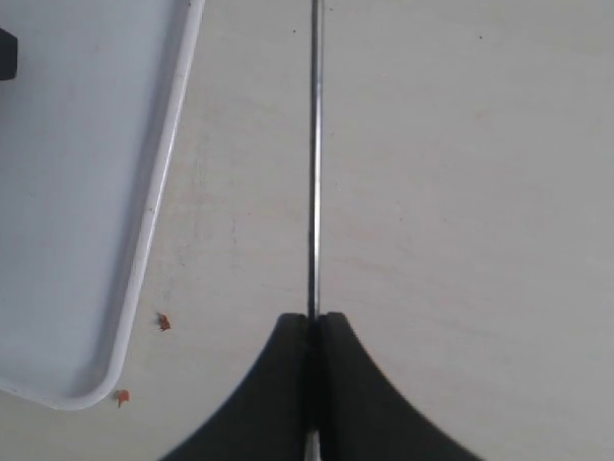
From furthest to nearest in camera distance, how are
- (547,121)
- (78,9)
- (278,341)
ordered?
1. (78,9)
2. (547,121)
3. (278,341)

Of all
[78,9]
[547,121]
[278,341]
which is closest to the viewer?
[278,341]

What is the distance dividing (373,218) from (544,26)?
0.118 meters

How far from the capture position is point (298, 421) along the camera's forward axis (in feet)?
0.255

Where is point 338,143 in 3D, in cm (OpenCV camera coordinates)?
(1.6, -4.3, 24.8)

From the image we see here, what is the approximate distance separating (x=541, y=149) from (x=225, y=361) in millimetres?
189

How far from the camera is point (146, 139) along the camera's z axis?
0.853 ft

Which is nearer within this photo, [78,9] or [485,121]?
[485,121]

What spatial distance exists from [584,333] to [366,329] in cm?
10.2

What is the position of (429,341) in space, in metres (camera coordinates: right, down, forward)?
(0.061, 0.055, 0.251)

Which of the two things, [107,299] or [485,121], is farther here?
[107,299]

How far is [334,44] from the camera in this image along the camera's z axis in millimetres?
244

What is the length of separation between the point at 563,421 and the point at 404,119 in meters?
0.164

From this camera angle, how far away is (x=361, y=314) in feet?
0.834

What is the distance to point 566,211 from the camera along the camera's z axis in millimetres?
236

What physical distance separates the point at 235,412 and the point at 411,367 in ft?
0.627

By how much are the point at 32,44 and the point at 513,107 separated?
0.247 metres

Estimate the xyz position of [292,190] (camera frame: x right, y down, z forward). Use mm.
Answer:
(-7, -20, 253)

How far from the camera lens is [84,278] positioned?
27.2 cm

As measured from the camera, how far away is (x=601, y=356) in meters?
0.240

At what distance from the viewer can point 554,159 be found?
0.235 m

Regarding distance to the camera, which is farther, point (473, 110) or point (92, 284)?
point (92, 284)

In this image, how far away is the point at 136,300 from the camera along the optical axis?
261 mm
